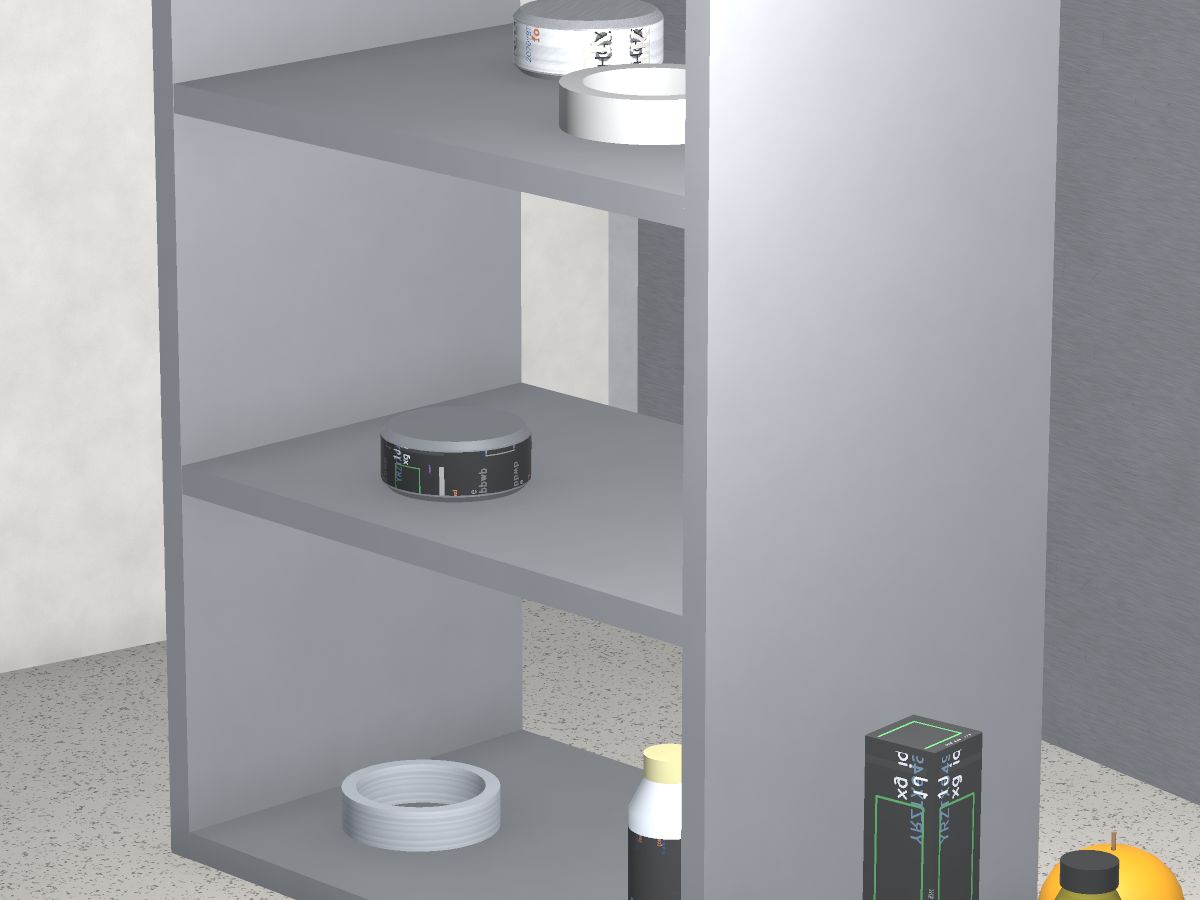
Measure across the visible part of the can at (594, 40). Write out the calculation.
Real size: about 8.4 cm
Endpoints: (513, 40), (662, 40)
Apparent size = 662 - 513 = 149 px
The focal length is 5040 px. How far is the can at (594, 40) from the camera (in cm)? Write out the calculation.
Distance = focal length * real size / apparent size = 5040 * 8.4 / 149 = 284.1 cm
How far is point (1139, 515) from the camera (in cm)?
311.8
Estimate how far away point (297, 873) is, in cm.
287.1
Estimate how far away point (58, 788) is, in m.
3.061
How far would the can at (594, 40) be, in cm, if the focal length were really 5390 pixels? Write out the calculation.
Distance = focal length * real size / apparent size = 5390 * 8.4 / 149 = 303.9 cm
